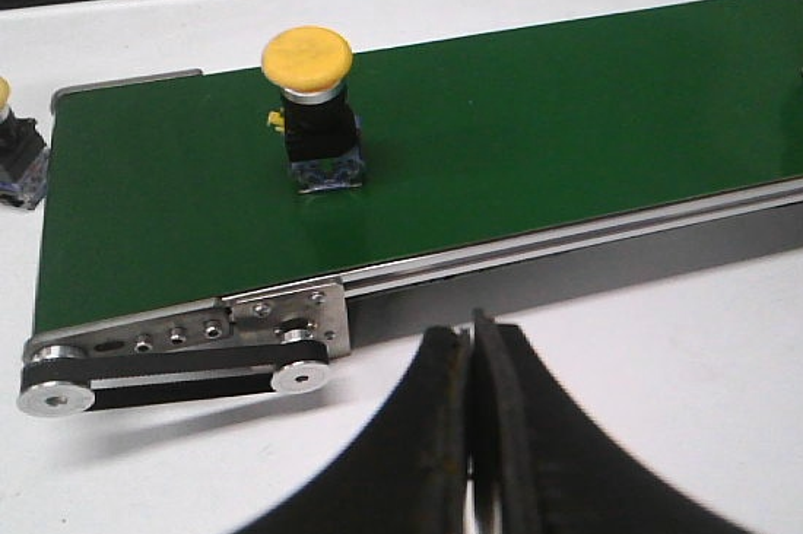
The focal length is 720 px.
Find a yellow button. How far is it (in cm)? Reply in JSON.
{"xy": [307, 59], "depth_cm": 30.0}
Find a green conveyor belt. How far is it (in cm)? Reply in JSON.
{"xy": [501, 134], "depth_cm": 38.8}
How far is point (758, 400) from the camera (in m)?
0.375
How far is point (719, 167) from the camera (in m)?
0.378
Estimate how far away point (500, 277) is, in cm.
41.6
